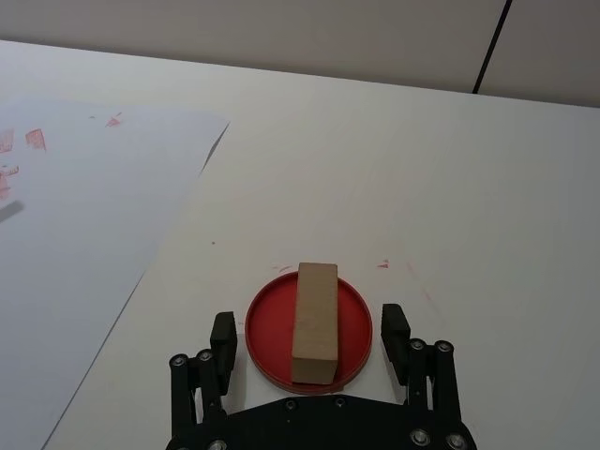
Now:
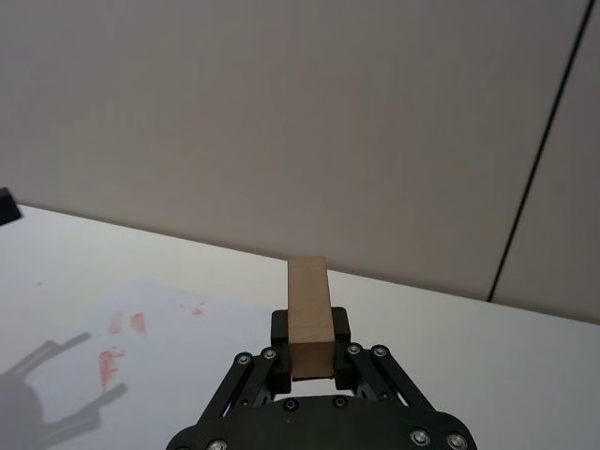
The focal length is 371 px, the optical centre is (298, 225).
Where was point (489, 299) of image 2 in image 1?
[475, 90]
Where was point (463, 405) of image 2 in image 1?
[442, 194]
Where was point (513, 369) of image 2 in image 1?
[499, 157]
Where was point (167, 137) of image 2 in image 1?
out of view
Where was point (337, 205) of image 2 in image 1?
out of view
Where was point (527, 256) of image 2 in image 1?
[530, 19]
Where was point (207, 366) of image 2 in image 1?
[128, 176]
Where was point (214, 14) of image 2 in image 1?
out of view
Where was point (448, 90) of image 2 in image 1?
out of view
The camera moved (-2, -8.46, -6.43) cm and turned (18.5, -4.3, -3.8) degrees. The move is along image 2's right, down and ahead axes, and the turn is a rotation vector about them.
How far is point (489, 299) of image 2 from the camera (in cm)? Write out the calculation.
Same point in image 1: (475, 90)
Lens distortion: small
Without the rotation = (475, 90) rotated by (-18.5, 4.3, 3.8) degrees = (504, 225)
Disparity in y = 225 - 299 = -74 px
Pixels from centre = 225 - 225 = 0 px
Depth = (focal length * move down - pixels from centre * move ahead) / disparity = (371 * (-8.46) - 0 * (-6.43)) / (-74) = (-3138.66 - 0) / (-74) = -3138.66 / (-74) = 42.4 cm
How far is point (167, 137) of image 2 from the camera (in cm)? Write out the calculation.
Same point in image 1: out of view, so can't triangulate
Estimated depth ~ 44.4 cm
